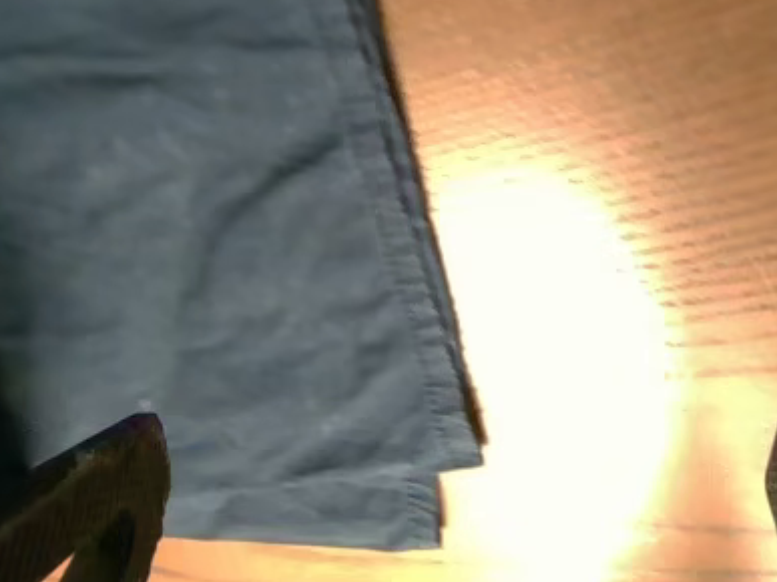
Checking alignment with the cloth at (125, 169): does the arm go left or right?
left
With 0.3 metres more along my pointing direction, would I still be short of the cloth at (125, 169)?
nope
